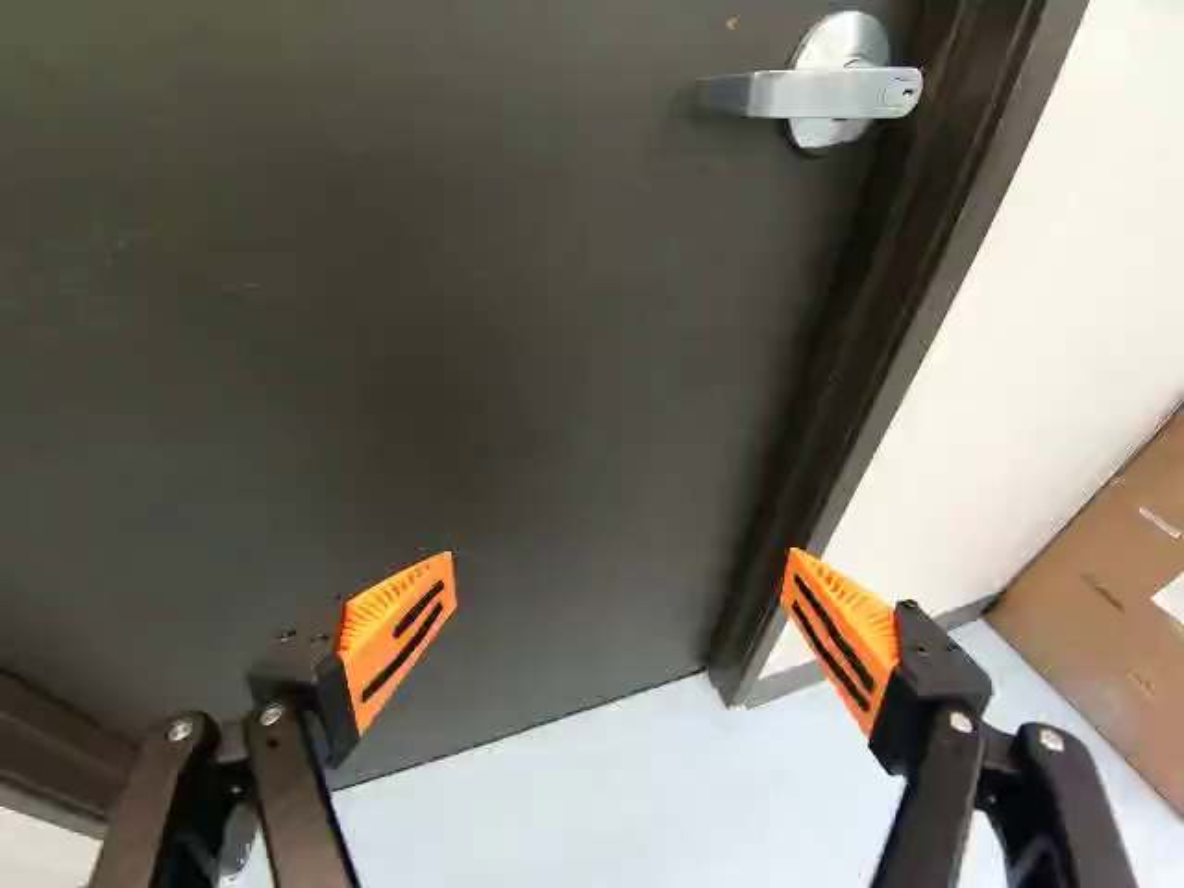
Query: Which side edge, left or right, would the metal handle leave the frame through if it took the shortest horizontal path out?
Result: right
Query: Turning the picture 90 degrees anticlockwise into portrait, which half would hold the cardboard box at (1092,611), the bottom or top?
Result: top
